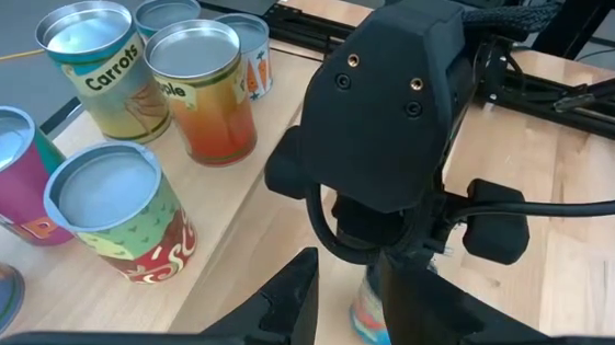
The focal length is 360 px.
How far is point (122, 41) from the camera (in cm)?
25.8
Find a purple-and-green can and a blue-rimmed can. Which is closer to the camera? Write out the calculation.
Purple-and-green can: pixel (10, 157), depth ≈ 21.9 cm
Blue-rimmed can: pixel (156, 13), depth ≈ 35.9 cm
Comparison: 21.9 < 35.9
Answer: purple-and-green can
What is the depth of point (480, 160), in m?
0.52
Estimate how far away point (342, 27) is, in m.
0.66
